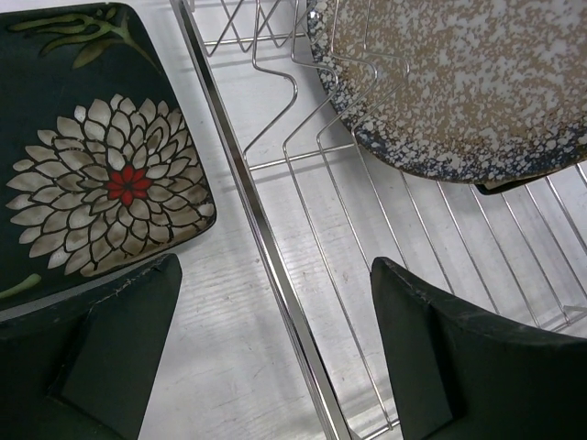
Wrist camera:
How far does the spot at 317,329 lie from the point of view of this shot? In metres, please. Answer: 0.262
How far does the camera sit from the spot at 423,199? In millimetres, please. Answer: 319
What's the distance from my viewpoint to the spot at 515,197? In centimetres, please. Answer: 34.8
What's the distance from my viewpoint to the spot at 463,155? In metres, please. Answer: 0.231
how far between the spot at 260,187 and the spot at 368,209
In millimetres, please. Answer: 93
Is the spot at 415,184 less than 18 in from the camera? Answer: yep
